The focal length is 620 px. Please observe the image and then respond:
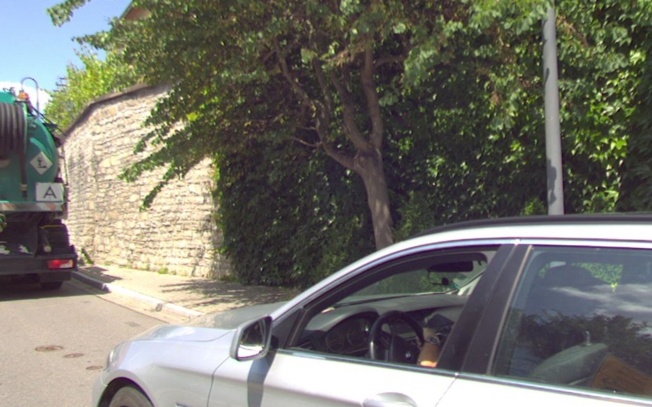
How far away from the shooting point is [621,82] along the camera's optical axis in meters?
7.07

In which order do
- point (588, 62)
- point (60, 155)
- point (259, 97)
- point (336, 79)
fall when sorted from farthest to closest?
point (60, 155), point (259, 97), point (336, 79), point (588, 62)

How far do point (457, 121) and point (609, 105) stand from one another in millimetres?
2056

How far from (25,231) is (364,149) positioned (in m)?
6.15

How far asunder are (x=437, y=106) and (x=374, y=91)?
1.39m

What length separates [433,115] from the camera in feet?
29.1

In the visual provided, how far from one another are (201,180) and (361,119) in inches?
193

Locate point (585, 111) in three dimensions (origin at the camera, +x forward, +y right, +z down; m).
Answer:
(6.15, 2.66, -0.93)

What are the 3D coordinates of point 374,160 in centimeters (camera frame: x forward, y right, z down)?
(793, 63, -53)

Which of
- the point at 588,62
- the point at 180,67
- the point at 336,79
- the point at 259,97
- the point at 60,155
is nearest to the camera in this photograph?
the point at 588,62

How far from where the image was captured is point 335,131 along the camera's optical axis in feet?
30.6

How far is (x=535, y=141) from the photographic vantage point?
775 centimetres

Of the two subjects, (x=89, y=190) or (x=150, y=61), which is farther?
(x=89, y=190)

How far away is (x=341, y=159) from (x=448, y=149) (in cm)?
166

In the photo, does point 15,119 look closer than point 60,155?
Yes

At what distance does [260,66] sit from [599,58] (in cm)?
450

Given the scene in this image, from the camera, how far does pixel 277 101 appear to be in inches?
426

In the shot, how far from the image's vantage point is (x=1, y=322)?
914cm

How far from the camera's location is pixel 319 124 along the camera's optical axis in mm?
8694

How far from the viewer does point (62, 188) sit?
34.0 feet

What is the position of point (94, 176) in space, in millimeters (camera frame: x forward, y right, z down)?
(16393, -5664, -670)

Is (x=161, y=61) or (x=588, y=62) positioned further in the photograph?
(x=161, y=61)

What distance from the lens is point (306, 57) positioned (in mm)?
5438
